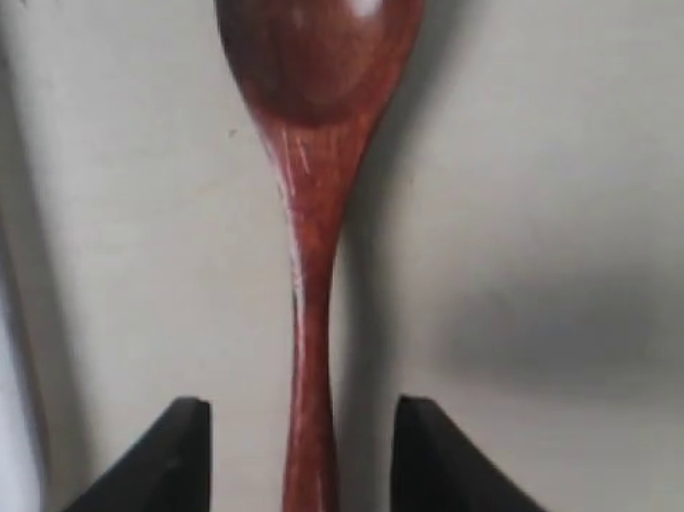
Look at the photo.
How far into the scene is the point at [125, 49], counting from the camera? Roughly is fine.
147mm, roughly.
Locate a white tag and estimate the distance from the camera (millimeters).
I don't see a white tag.
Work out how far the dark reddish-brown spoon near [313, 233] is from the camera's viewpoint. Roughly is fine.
I'd say 142mm.
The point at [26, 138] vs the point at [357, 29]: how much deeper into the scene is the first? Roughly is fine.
About 20mm.
